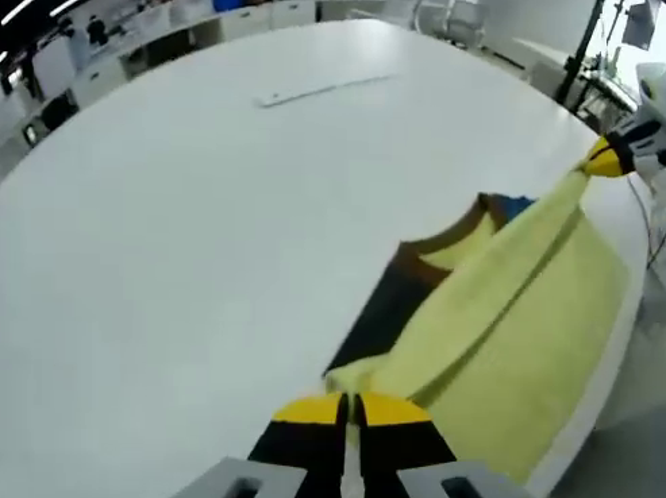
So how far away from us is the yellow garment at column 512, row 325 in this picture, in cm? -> Approx. 19.1 centimetres.
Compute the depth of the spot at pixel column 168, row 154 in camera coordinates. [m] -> Approx. 0.338 metres.
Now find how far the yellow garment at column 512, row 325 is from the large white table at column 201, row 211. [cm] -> Approx. 30.7 centimetres.
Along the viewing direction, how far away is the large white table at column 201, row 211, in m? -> Approx. 0.273 metres.
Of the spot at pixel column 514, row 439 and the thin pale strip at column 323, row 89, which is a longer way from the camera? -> The thin pale strip at column 323, row 89.
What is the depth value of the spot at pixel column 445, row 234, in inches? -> Approx. 10.0 inches.
